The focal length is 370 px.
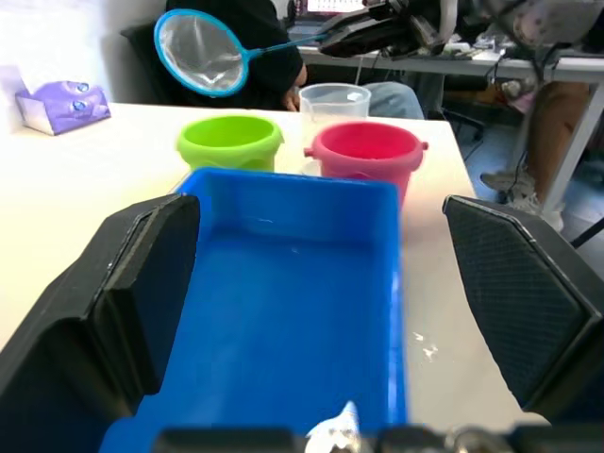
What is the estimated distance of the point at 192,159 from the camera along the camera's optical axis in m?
0.374

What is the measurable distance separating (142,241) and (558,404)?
7.7 cm

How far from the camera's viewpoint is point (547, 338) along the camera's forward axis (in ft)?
0.202

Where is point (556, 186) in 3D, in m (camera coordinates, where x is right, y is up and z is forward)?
(0.869, 0.143, 1.242)

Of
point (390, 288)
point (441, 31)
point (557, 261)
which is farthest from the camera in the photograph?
point (441, 31)

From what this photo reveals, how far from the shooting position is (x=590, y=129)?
3.633 ft

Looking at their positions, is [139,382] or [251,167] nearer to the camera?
[139,382]

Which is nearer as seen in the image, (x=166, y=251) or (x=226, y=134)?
(x=166, y=251)

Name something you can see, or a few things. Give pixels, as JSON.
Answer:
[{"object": "pink bucket", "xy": [365, 153]}]

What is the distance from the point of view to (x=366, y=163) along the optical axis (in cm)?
34.4

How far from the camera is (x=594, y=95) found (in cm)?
105.8

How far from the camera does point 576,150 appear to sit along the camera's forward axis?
3.792 ft

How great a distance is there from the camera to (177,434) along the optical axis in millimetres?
43

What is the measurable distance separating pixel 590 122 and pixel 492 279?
1.357 meters

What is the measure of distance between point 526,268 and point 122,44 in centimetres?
104.7

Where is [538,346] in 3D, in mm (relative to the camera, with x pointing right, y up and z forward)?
(41, -21, 64)

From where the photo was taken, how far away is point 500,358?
0.245 ft

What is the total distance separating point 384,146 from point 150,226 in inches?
14.72
